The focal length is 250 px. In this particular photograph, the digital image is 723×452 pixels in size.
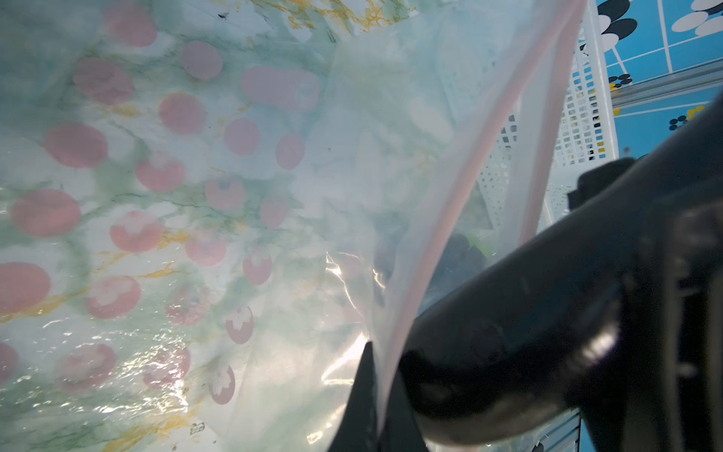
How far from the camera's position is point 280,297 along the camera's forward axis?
22.5 cm

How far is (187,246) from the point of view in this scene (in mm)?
188

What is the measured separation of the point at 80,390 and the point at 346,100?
28.2 cm

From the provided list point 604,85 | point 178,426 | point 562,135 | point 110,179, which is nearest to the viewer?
point 110,179

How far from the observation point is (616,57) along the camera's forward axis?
0.558 meters

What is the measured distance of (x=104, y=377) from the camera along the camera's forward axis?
164mm

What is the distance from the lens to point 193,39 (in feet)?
0.616

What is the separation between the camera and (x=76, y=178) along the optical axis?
15.6 centimetres

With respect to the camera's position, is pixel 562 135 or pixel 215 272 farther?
pixel 562 135

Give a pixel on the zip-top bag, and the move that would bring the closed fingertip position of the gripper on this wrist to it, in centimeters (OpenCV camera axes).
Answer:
(196, 196), offset (-13.3, -6.2, 9.5)

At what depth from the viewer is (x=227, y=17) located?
0.199 m

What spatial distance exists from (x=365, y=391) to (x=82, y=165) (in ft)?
0.700

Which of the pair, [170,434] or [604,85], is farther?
[604,85]

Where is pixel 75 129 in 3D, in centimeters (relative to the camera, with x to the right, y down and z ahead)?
(-18.4, -4.8, 15.6)

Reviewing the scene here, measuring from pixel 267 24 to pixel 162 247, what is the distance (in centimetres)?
18.8

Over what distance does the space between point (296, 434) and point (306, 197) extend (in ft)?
0.680

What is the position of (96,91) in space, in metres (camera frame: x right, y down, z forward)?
(-0.177, -0.072, 0.161)

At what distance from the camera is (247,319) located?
0.211m
